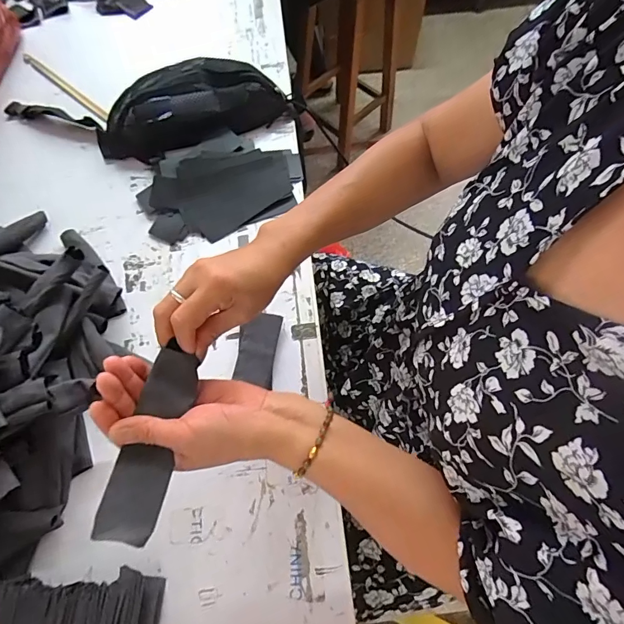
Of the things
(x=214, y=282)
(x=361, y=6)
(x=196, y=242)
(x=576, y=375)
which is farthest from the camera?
(x=361, y=6)

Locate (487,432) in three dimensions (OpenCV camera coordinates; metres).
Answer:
(0.109, 0.075, 0.258)

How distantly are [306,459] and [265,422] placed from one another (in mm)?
43

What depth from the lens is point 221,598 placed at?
433 millimetres

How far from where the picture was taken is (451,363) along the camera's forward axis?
297mm

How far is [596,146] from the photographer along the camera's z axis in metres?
0.22

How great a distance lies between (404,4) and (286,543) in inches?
70.21

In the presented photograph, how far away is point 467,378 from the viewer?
277 millimetres

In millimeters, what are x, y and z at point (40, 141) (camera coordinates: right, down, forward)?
(-456, -287, 699)

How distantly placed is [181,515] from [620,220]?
480 mm

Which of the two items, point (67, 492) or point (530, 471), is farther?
point (67, 492)

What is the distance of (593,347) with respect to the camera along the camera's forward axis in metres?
0.20

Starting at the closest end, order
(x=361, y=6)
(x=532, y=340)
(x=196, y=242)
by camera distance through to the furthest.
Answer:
(x=532, y=340) < (x=196, y=242) < (x=361, y=6)

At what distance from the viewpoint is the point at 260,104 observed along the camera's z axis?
0.66 meters

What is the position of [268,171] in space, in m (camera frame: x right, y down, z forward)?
(-0.065, -0.212, 0.627)

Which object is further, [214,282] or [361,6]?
[361,6]

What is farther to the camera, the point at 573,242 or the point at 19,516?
the point at 19,516

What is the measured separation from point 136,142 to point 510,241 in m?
0.60

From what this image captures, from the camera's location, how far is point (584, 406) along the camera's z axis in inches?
8.27

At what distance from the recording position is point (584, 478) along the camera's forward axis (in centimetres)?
20.4

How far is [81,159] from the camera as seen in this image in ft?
2.22

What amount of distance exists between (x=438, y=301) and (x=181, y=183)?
1.500 feet

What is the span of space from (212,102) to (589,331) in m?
0.64
